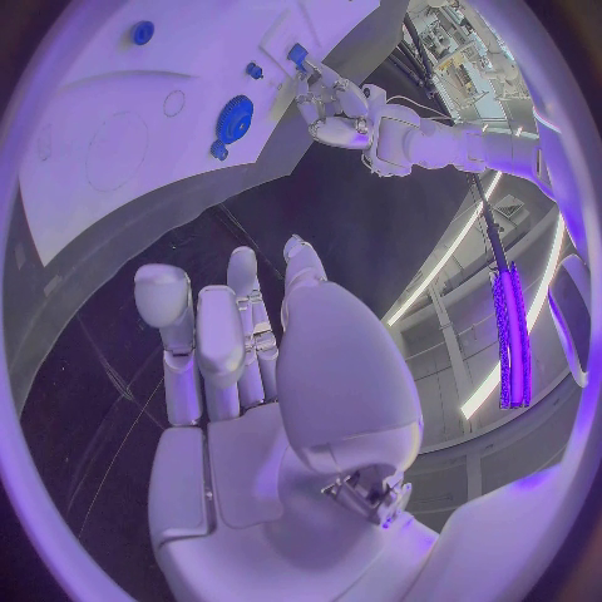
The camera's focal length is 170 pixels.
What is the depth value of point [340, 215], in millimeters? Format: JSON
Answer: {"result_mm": 817}
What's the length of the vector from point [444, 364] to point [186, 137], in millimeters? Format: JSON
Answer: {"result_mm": 2804}
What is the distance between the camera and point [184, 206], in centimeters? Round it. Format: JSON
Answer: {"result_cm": 24}
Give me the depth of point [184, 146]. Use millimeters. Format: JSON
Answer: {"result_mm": 146}
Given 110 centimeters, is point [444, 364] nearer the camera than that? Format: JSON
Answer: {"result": false}
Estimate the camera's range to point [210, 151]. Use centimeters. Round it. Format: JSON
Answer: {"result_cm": 19}
